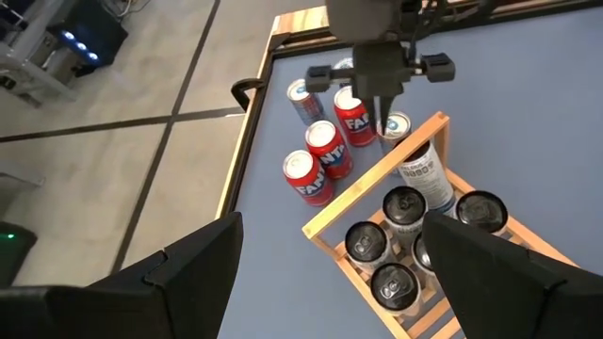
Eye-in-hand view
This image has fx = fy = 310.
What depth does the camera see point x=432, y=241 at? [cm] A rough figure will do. approximately 10cm
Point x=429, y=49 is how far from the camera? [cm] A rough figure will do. approximately 72cm
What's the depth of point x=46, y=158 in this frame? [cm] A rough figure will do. approximately 256cm
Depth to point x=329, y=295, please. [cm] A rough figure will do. approximately 52cm
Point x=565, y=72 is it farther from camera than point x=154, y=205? no
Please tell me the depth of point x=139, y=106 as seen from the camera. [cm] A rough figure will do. approximately 244cm
